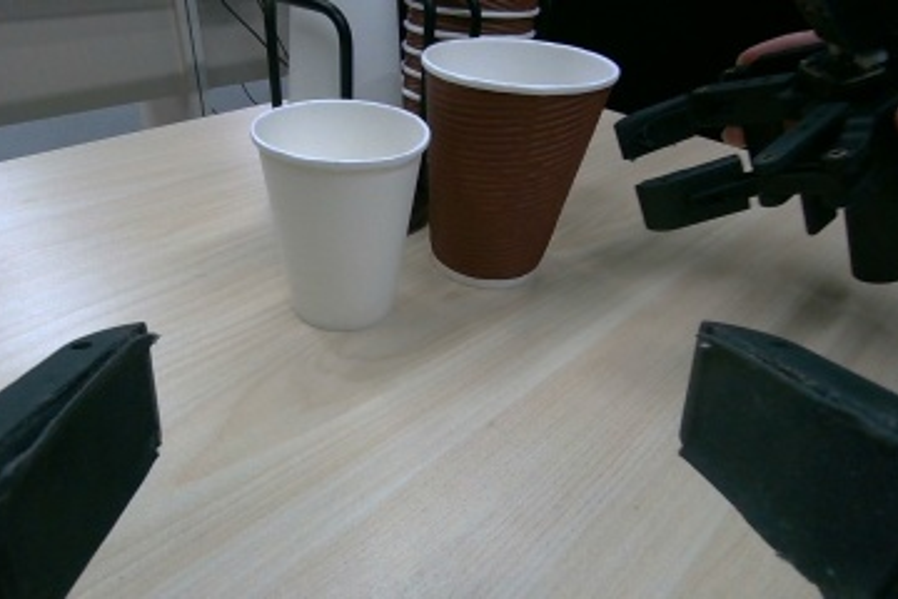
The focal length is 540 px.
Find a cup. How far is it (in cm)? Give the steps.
Pixel: (342, 146)
Endpoints: (340, 101), (340, 328)
Apparent size = 328 - 101 = 227 px
True size ~ 10.8 cm
Depth = focal length * true size / apparent size = 540 * 10.8 / 227 = 25.7 cm
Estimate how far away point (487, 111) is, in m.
0.23
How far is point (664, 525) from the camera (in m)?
0.18
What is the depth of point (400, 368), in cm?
24.3
